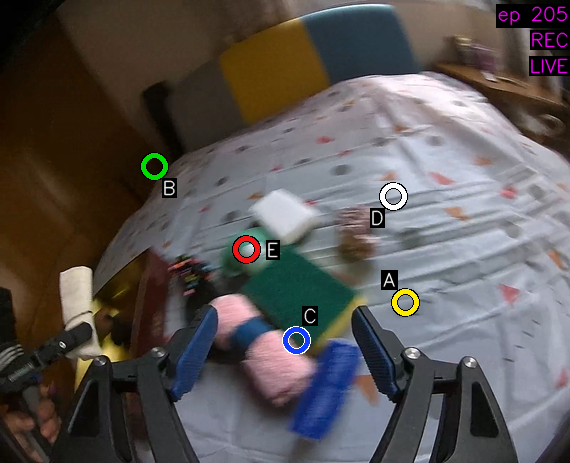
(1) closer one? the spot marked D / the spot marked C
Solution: the spot marked C
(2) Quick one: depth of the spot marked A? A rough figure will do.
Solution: about 0.18 m
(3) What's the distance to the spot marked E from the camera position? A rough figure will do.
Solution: about 0.26 m
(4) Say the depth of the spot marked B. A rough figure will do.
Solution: about 1.29 m
